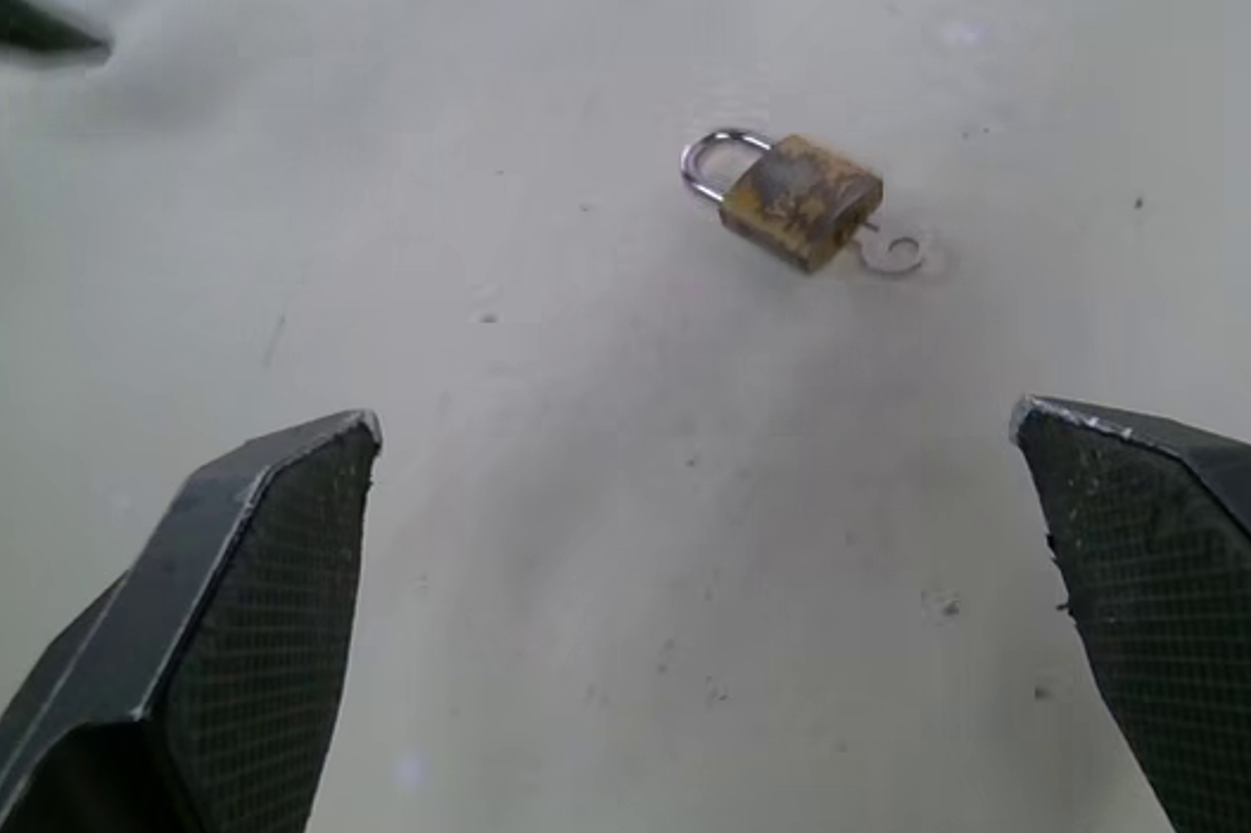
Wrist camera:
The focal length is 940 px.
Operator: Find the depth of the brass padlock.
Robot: 156 millimeters
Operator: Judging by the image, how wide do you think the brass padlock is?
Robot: 21 millimeters
